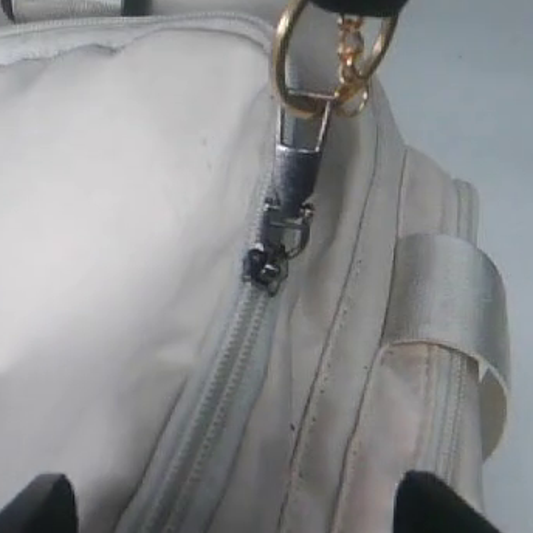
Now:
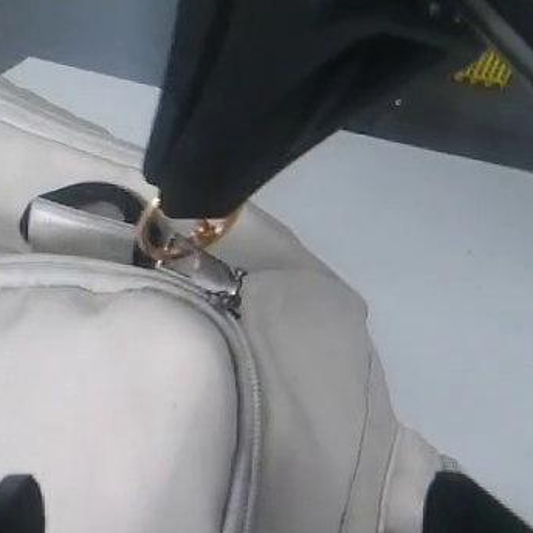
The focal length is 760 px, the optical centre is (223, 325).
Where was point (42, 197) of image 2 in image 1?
out of view
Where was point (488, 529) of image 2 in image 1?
on the gripper
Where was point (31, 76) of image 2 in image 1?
out of view
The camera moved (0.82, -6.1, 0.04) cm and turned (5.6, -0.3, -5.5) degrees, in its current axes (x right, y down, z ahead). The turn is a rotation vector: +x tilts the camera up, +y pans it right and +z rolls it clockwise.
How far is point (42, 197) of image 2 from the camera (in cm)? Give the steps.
Match in image 1: out of view, so can't triangulate
Depth by eye ≈ 28.8 cm
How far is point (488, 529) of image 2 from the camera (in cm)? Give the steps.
Match in image 1: it moves with the camera, so can't triangulate
Depth by eye ≈ 9.6 cm
